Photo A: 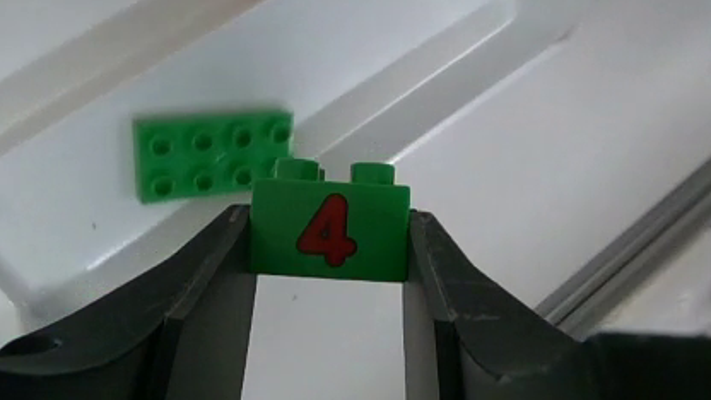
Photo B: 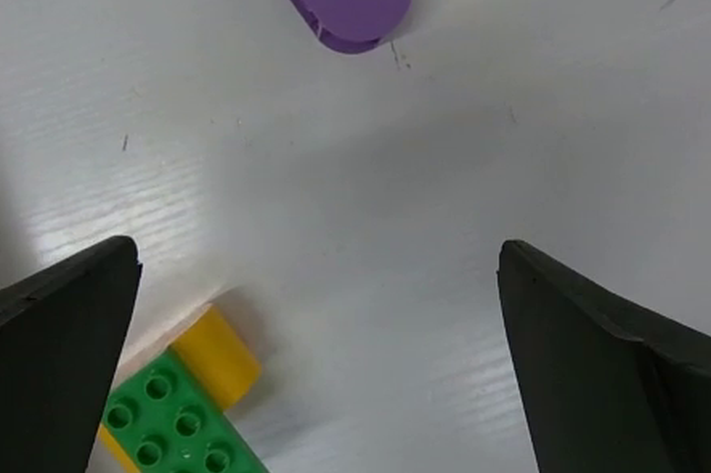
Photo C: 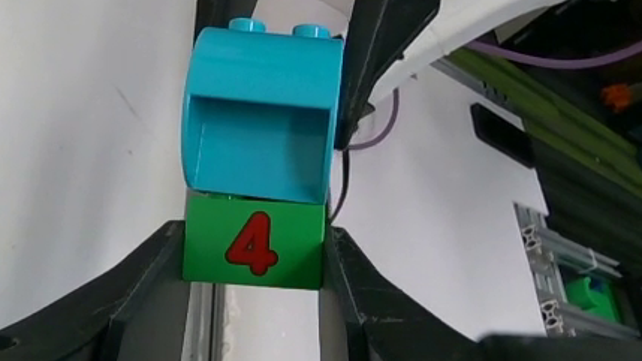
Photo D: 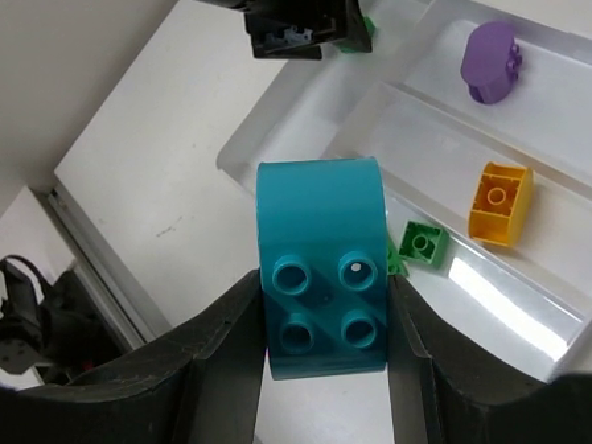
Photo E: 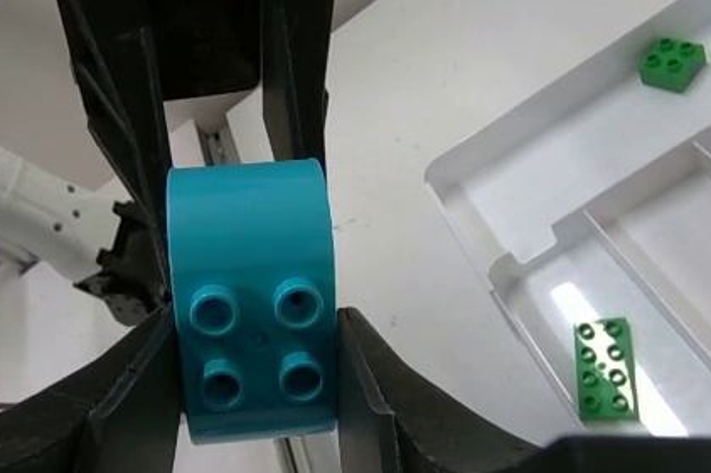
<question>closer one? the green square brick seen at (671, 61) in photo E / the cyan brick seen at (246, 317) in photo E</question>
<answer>The cyan brick.</answer>
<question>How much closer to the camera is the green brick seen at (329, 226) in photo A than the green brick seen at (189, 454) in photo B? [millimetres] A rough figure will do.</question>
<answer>84 mm.</answer>
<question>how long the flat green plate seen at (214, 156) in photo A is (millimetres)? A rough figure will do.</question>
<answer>63 mm.</answer>
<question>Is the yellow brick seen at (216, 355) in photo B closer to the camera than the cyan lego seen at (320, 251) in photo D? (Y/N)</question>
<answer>N.</answer>
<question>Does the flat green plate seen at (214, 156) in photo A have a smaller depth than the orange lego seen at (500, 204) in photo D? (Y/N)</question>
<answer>Y.</answer>
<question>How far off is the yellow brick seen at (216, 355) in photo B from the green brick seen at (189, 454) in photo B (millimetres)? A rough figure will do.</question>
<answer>34 mm.</answer>
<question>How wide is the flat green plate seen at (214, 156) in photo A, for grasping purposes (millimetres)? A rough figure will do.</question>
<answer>34 mm.</answer>
